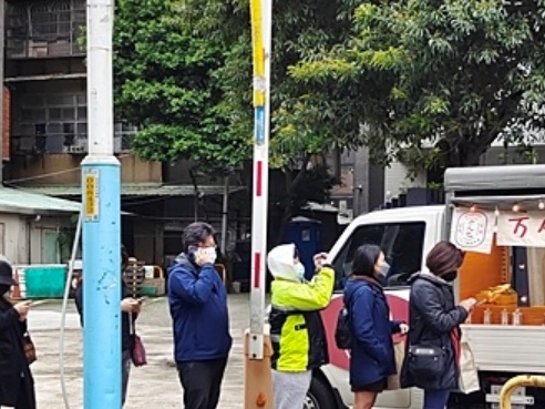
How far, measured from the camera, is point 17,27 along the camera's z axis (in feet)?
116

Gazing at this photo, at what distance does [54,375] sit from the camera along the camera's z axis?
13190 millimetres

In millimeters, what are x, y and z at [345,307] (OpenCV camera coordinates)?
(504, 714, 7217)

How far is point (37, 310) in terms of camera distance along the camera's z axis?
22.9m

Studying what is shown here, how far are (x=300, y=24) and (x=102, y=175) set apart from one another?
890 cm

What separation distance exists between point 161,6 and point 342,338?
70.3ft

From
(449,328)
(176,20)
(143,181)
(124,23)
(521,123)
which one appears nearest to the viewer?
(449,328)

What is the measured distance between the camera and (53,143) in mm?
35205

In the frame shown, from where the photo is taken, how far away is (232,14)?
1544cm

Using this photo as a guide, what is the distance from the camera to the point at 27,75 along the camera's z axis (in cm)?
3524

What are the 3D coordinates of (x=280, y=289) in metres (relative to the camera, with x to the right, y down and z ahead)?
(0.06, 0.58, 7.10)

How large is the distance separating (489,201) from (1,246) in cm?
2199

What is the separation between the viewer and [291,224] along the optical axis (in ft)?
86.6

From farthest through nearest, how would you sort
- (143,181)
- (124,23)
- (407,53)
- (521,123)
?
(143,181) > (124,23) > (521,123) > (407,53)

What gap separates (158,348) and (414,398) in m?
8.18

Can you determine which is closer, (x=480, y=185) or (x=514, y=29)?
(x=480, y=185)

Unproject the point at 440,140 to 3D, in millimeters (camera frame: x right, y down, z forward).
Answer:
(2410, -921, 14939)

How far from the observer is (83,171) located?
6.25m

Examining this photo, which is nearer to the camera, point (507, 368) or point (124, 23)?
point (507, 368)

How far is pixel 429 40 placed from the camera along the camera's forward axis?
12.7 meters

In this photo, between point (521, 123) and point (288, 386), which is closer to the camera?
point (288, 386)

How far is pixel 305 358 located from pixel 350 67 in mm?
6648

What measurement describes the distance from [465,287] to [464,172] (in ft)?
4.47
